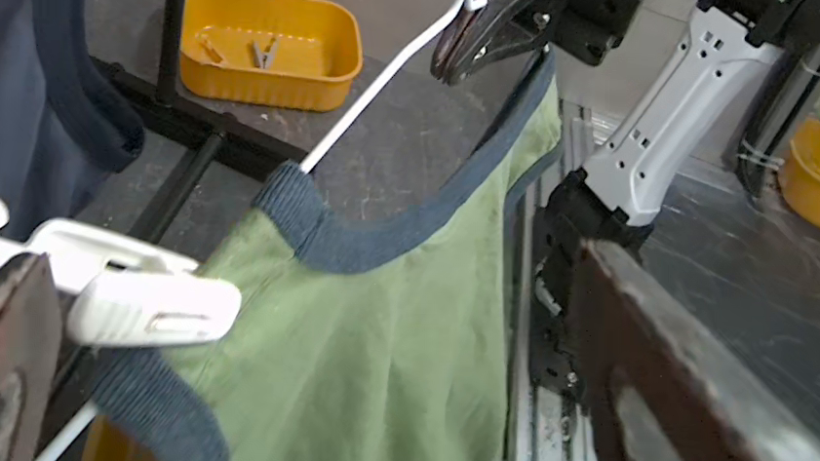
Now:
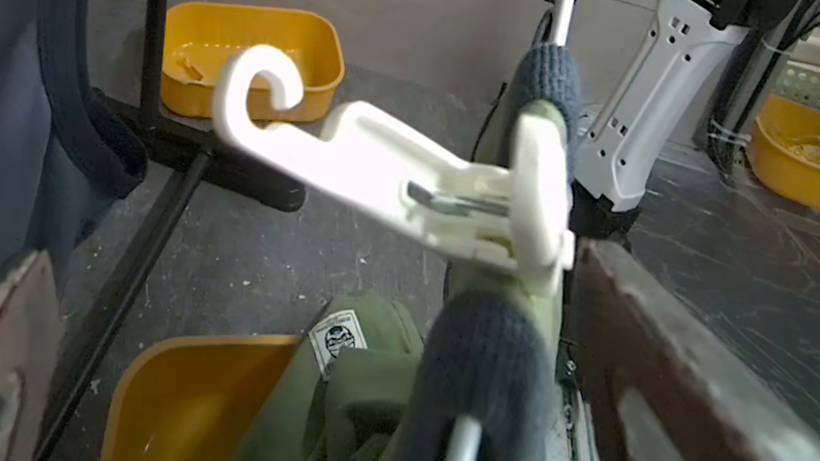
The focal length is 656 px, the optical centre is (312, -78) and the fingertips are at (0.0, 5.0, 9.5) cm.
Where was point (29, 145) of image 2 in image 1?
[25, 115]
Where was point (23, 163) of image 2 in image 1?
[19, 131]
